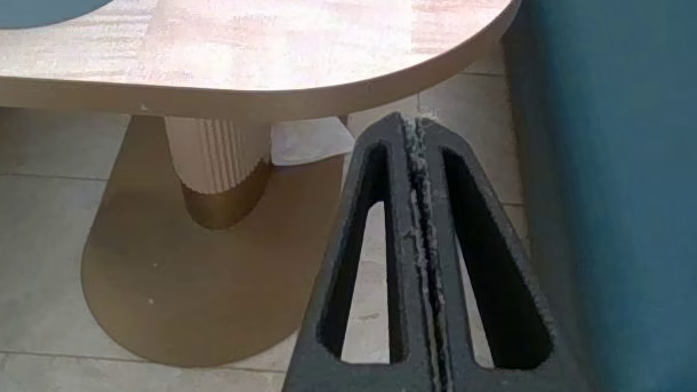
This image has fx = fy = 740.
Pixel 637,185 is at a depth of 69.7 centimeters.
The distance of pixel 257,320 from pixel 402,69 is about 79.1 centimeters.
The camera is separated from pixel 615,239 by 66.9 centimeters.
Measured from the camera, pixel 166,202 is 122.2 centimeters away.
